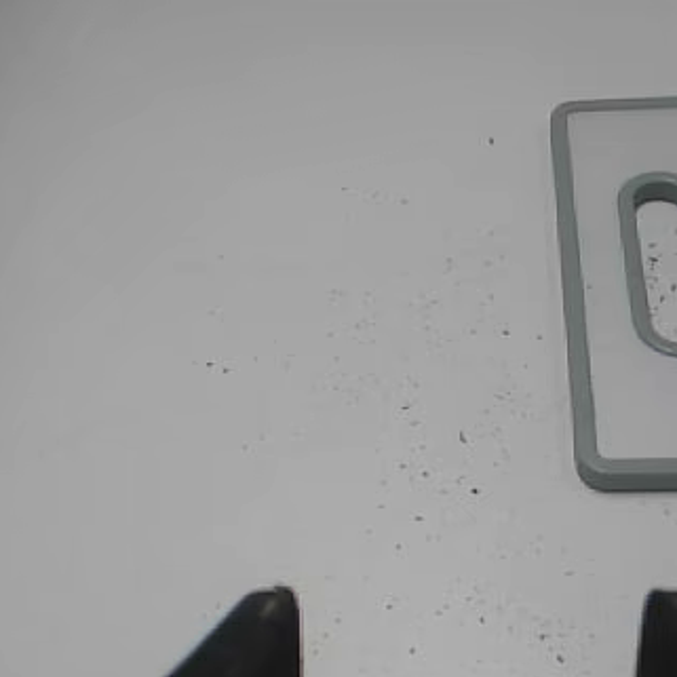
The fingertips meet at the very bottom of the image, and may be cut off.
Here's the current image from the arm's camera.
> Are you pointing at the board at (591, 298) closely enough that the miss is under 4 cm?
No.
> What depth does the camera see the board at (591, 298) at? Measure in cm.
It's about 45.0 cm away.
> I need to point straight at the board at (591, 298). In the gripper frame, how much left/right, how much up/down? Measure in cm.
It's 5.8 cm to the right and 4.6 cm down.
